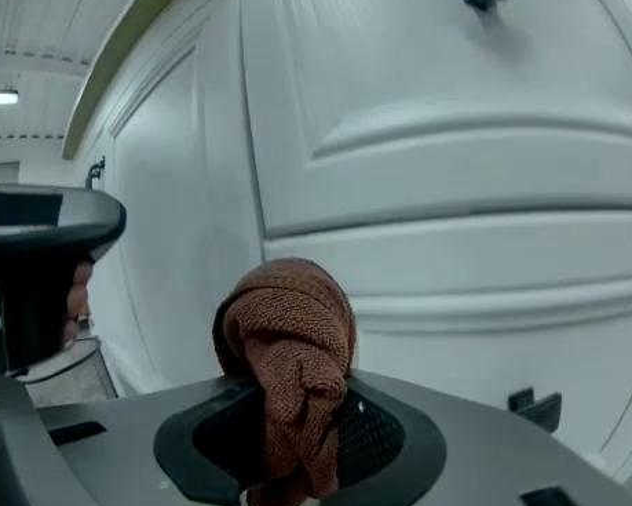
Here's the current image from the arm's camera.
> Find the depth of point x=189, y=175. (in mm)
Depth: 132 mm.
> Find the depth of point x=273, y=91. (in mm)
Depth: 95 mm.
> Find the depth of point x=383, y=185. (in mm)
Depth: 84 mm.
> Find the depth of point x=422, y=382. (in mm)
Depth: 90 mm.
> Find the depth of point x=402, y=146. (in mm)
Depth: 79 mm.
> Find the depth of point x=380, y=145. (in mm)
Depth: 82 mm.
